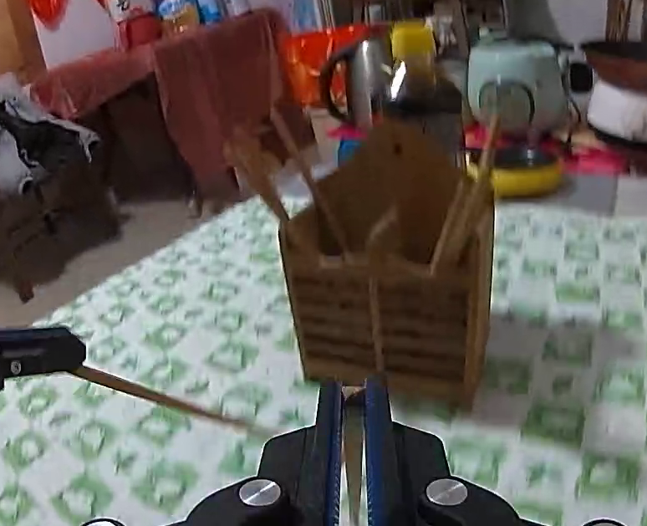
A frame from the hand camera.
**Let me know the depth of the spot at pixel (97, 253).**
Roughly 2.03 meters

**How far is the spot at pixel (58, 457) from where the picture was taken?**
Roughly 0.35 meters

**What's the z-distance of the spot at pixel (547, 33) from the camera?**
Roughly 2.16 meters

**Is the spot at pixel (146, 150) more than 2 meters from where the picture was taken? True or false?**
True

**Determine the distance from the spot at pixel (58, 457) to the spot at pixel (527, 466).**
Roughly 0.35 meters

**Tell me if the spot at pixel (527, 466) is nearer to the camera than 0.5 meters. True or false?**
True

